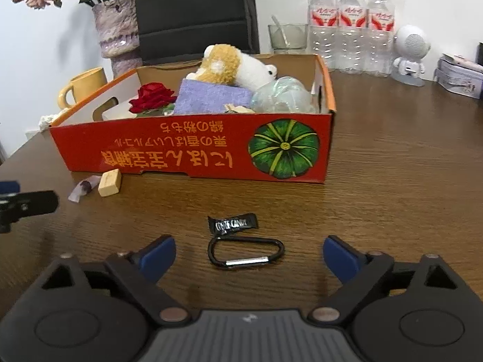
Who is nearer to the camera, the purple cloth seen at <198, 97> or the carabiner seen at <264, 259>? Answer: the carabiner
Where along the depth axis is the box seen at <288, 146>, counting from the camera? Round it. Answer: around 21 centimeters
